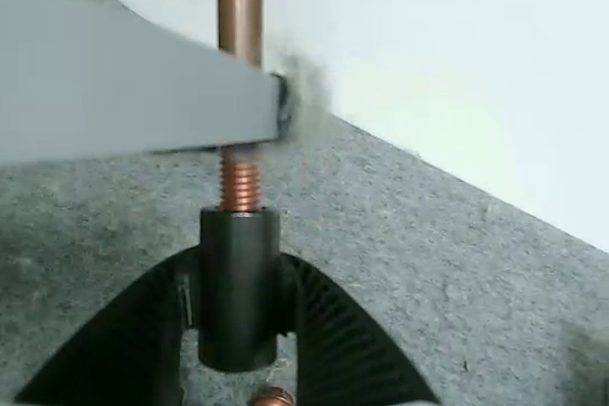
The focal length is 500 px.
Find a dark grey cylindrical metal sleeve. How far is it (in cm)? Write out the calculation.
Position in the image: (240, 242)
Edge pixels: (237, 372), (240, 213)
Size in pixels = √((240 − 237)² + (372 − 213)²) = 159 px
Physical size ≈ 3.7 cm
Depth = focal length × physical size ÷ size in pixels = 500 × 3.7 ÷ 159 = 11.6 cm
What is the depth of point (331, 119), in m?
0.522
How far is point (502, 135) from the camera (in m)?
0.439
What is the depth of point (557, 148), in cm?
41.6
